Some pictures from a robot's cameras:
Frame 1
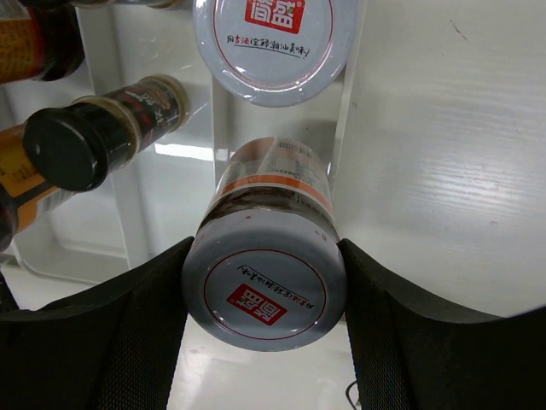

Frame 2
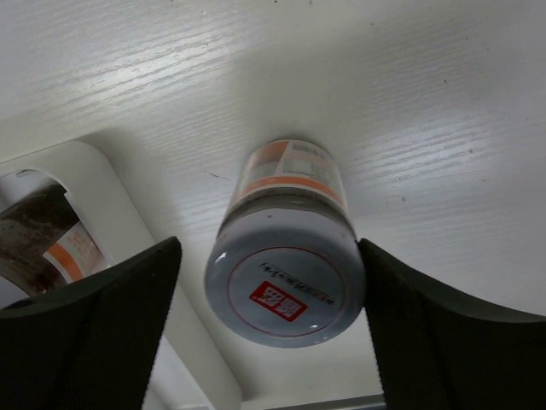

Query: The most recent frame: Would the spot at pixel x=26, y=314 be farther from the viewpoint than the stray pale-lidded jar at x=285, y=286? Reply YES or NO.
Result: NO.
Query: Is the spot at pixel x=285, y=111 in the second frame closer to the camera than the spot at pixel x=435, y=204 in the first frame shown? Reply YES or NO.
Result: YES.
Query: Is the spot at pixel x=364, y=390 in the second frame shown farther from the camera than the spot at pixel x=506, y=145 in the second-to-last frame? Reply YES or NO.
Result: YES.
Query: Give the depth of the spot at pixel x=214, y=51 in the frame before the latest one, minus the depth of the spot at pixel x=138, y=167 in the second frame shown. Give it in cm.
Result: -7.7 cm.
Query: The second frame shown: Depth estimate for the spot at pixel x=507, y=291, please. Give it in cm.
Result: 23.7 cm.
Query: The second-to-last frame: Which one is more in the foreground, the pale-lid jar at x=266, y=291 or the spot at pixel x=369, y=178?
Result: The pale-lid jar at x=266, y=291.
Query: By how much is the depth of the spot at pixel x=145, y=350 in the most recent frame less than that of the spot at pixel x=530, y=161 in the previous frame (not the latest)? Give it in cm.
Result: 11.2 cm.
